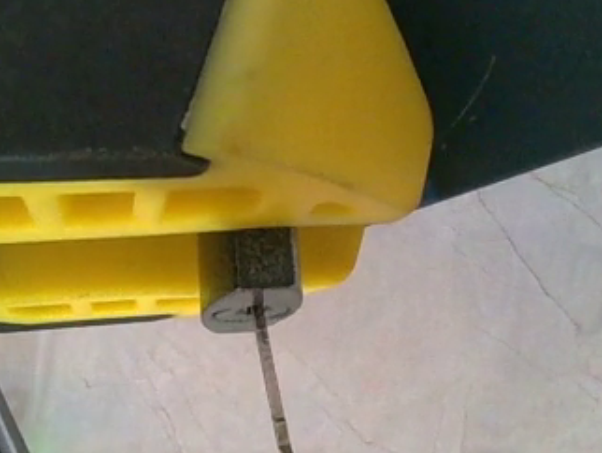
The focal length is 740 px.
Query: What distance separates the surface at 324,156 from the camera? Reply in plain English.
Result: About 0.077 m.
Query: Give the depth of the surface at 148,268 relative to the camera. Reply in plain English.
Result: Its depth is about 0.112 m.
Query: Tell me the distance from the viewpoint to the surface at 300,450. Reply in plain English.
Result: 0.262 m or so.
Query: what's the gap in depth from the surface at 154,27 to the surface at 154,429
Reply in plain English.
Result: By about 0.248 m.
Query: What distance is the surface at 243,298 from the camera at? Reply in plain English.
Result: Looks like 0.094 m.
